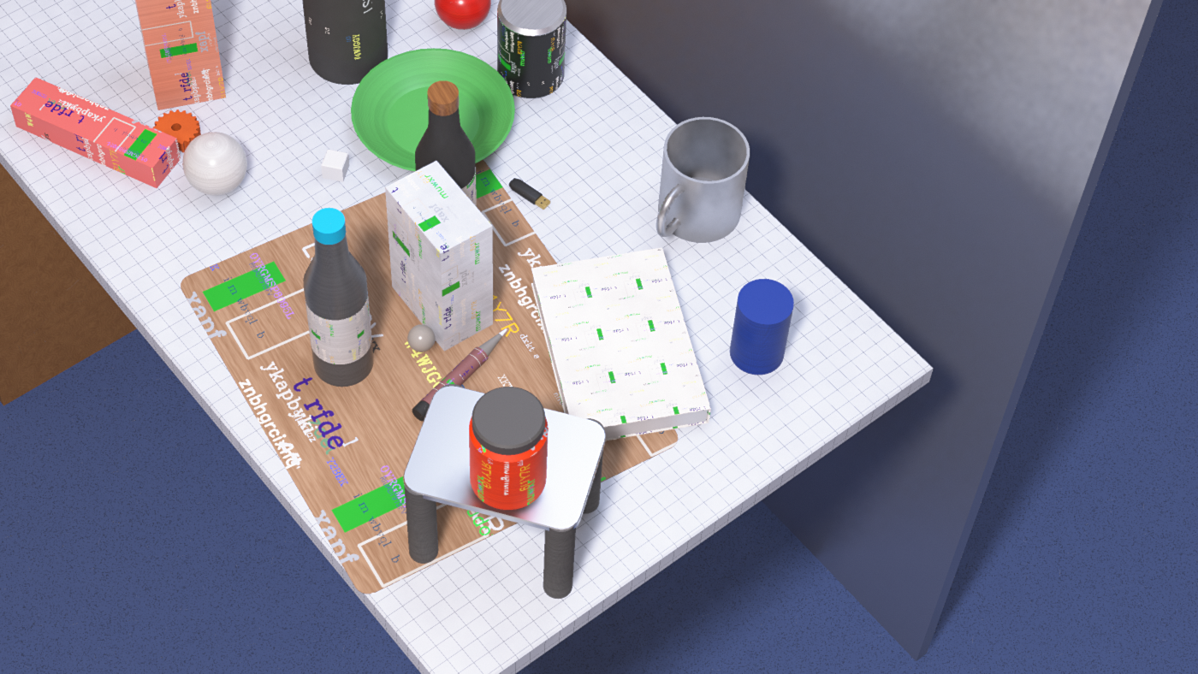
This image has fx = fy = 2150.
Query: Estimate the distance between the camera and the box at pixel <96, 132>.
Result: 7.4 ft
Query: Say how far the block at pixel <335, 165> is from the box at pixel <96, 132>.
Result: 0.8 ft
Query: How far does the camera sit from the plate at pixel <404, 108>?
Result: 7.7 ft
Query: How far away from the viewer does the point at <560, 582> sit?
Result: 6.5 ft
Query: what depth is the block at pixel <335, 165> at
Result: 7.5 ft
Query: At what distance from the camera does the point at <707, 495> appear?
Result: 6.8 ft
